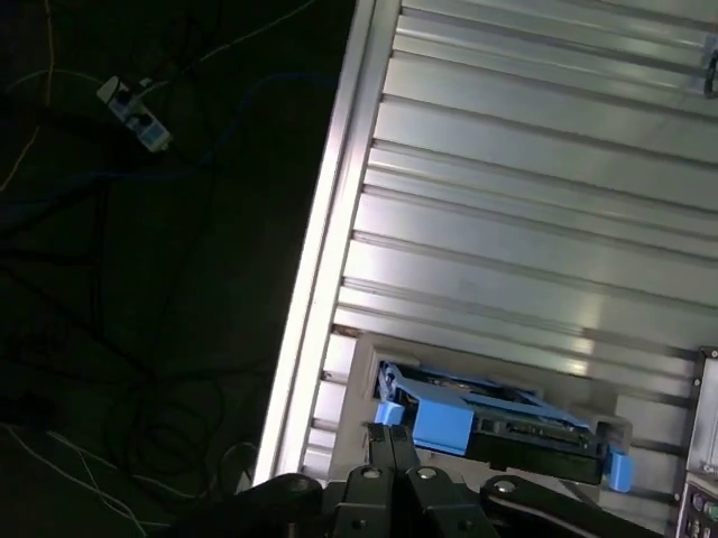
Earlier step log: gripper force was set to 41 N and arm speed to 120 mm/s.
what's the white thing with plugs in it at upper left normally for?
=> powering several devices from one outlet
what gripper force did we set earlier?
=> 41 N
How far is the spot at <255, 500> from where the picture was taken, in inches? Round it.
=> approx. 4 in
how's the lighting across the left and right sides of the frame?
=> It's uneven: the left side is very dark while the metal surface on the right is bright with some glare.
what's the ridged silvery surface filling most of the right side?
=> a slotted metal tabletop
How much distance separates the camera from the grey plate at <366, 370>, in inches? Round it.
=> approx. 14 in
